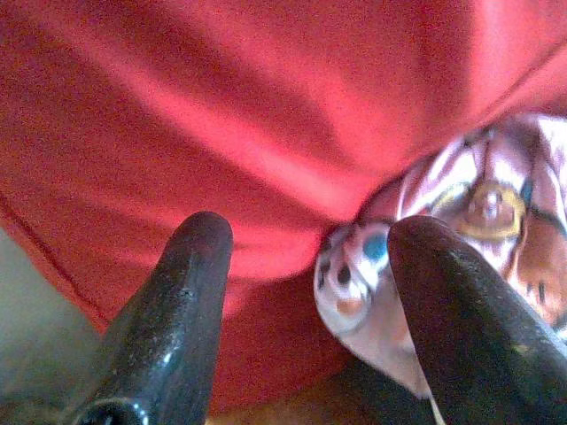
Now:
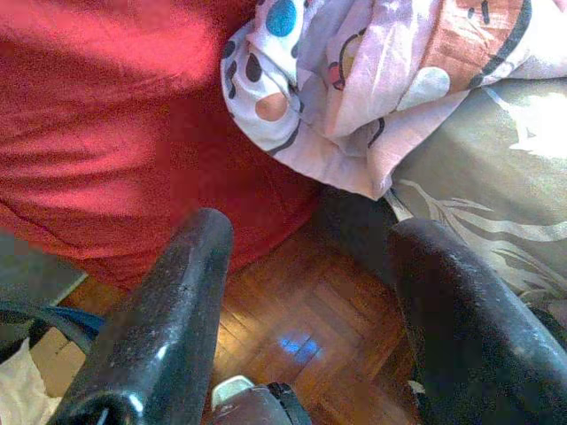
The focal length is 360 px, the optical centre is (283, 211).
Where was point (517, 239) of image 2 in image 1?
out of view
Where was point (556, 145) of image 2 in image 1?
out of view
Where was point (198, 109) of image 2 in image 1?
[289, 286]
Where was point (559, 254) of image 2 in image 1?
out of view
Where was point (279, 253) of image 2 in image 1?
[305, 393]
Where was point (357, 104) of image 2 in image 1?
hidden
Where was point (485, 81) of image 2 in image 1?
hidden
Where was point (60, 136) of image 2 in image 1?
hidden
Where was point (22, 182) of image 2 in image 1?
hidden
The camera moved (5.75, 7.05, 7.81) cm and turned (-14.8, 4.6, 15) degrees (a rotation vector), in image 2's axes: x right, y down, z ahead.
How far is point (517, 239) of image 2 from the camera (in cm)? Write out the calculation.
In image 1: out of view, so can't triangulate
Depth ~ 33.2 cm
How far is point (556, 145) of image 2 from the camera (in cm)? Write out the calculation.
In image 1: out of view, so can't triangulate
Depth ~ 28.9 cm
